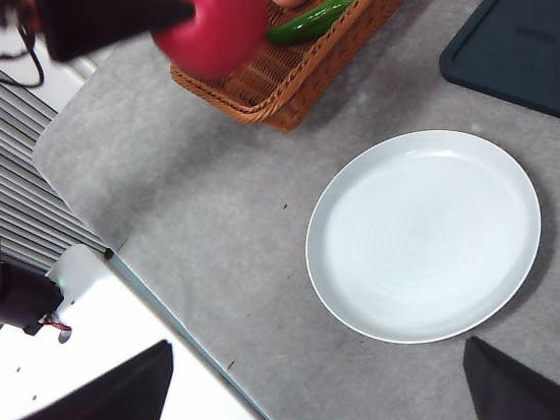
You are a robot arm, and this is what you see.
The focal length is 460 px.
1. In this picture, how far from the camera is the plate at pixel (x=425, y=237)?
It's 372 mm away.
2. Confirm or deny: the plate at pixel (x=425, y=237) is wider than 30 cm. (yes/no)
no
